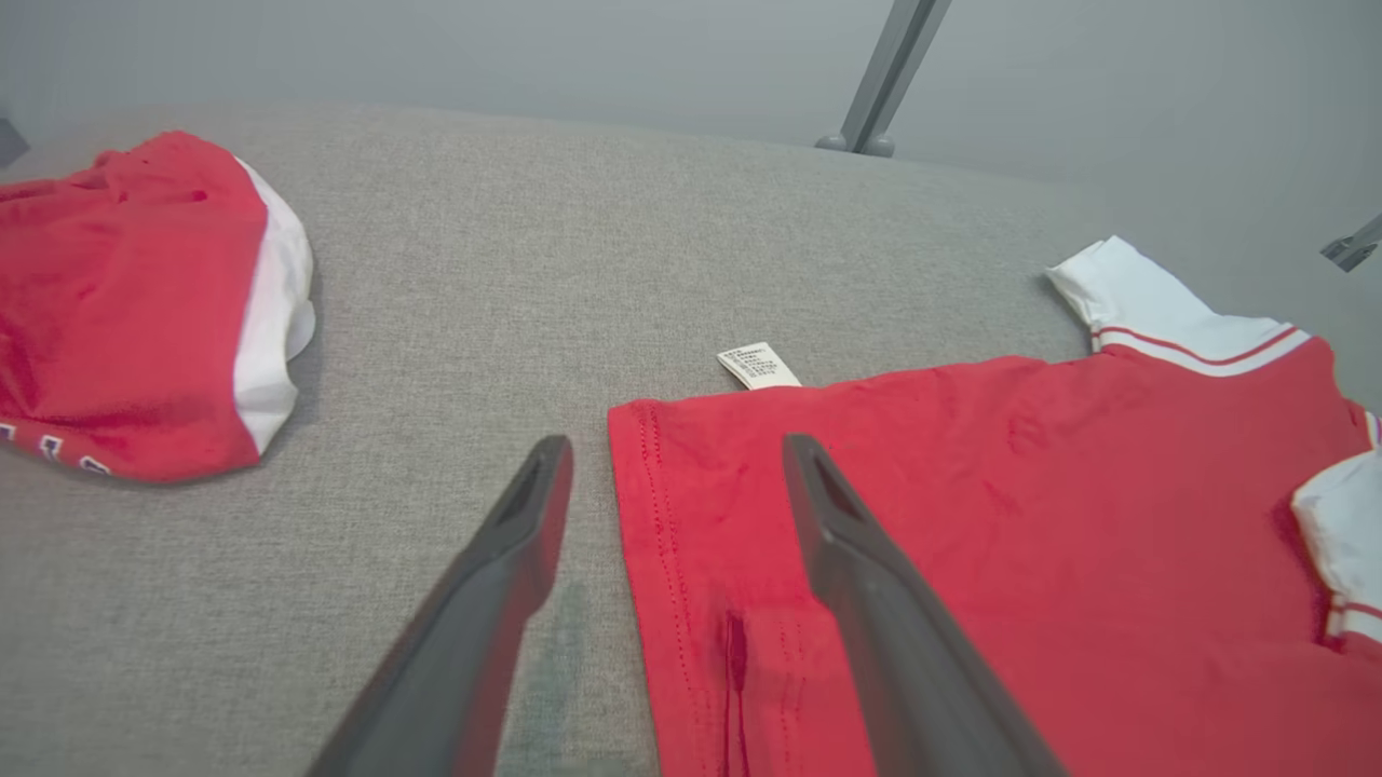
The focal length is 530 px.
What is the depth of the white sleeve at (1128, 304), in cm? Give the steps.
Physical size ~ 12.5 cm
Opposite edges: (1055, 267), (1254, 368)
Apparent size = sqrt((1254 - 1055)**2 + (368 - 267)**2) = 223 px
Depth = focal length * physical size / apparent size = 530 * 12.5 / 223 = 29.7 cm
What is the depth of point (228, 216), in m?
0.20
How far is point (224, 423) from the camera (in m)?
0.16
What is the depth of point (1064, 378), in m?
0.24
